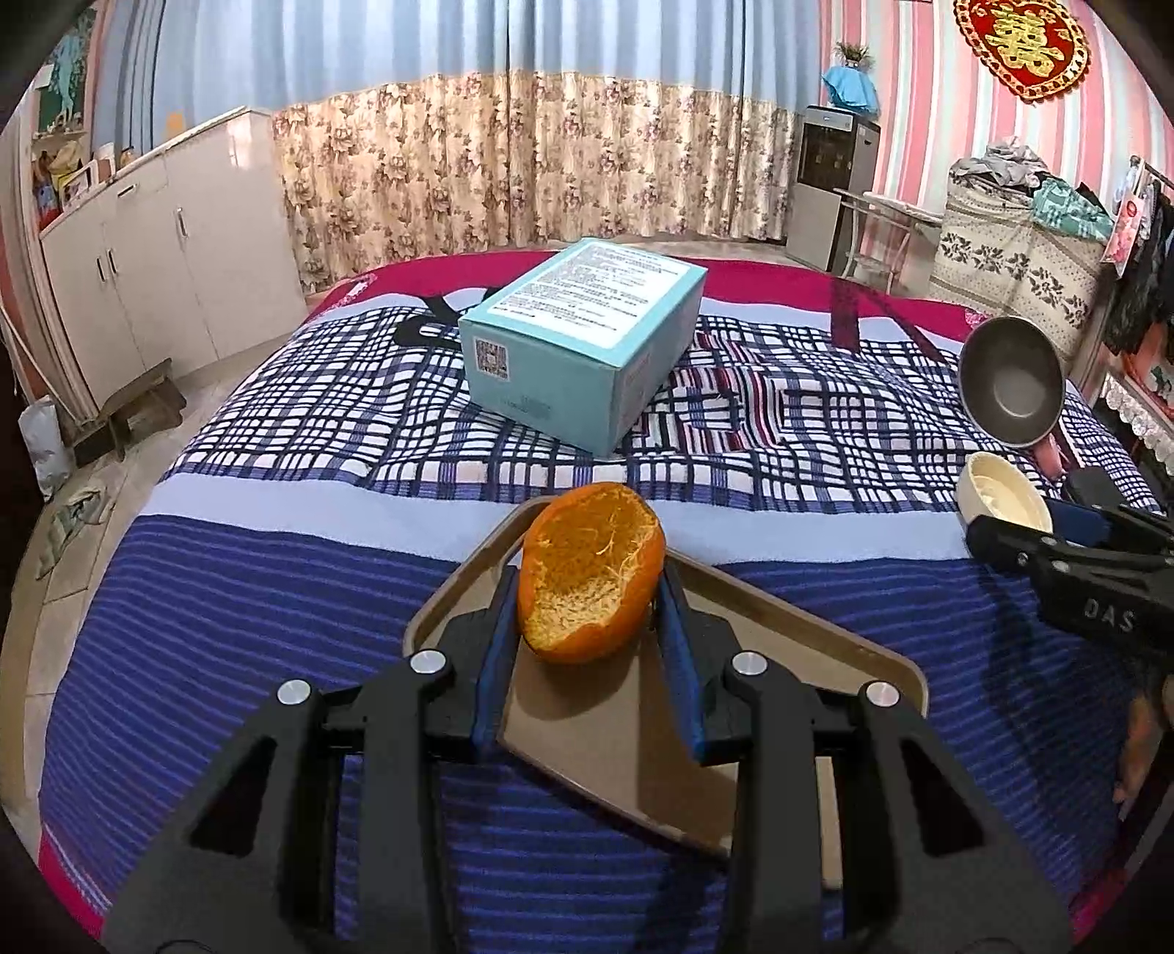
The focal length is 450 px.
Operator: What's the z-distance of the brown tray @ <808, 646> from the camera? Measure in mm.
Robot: 118 millimetres
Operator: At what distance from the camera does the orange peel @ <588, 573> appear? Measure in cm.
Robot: 10.3 centimetres
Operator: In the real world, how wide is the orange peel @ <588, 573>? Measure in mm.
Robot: 33 millimetres
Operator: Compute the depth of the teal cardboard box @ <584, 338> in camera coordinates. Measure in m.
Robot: 0.156 metres
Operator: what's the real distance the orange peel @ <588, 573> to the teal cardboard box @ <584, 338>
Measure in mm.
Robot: 88 millimetres
